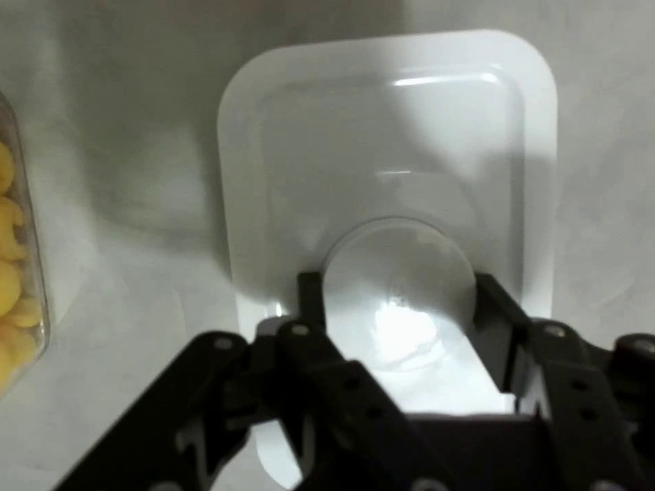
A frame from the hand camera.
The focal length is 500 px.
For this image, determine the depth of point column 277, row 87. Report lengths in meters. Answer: 0.149 m
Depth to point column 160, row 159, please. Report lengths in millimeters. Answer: 260 mm
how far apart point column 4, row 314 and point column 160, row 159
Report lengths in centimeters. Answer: 10.7 cm
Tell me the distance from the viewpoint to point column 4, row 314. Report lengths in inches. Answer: 9.3 in
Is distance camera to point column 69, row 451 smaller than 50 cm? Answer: yep
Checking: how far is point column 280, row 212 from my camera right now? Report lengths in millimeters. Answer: 161 mm
